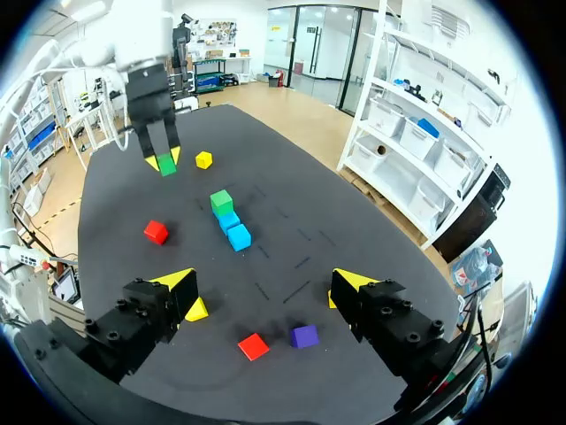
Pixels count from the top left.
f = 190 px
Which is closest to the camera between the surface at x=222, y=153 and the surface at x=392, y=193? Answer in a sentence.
Checking the surface at x=222, y=153 against the surface at x=392, y=193, the one with less depth is the surface at x=222, y=153.

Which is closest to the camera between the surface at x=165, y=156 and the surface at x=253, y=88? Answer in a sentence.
Checking the surface at x=165, y=156 against the surface at x=253, y=88, the one with less depth is the surface at x=165, y=156.

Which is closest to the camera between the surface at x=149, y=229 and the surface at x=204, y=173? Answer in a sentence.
Checking the surface at x=149, y=229 against the surface at x=204, y=173, the one with less depth is the surface at x=149, y=229.

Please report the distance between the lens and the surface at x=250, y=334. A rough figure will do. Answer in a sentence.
The distance from the camera to the surface at x=250, y=334 is 22 centimeters.

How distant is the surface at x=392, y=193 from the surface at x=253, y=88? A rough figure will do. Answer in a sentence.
The surface at x=392, y=193 lies at a distance from the surface at x=253, y=88 of about 330 centimeters.

